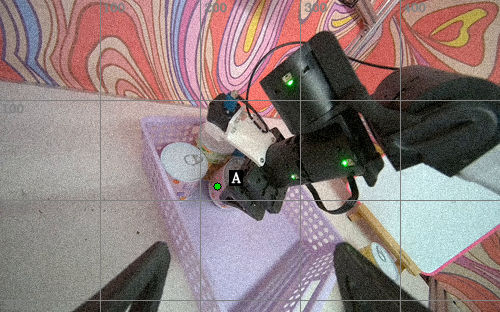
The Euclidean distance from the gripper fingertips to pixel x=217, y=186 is 0.215 m.
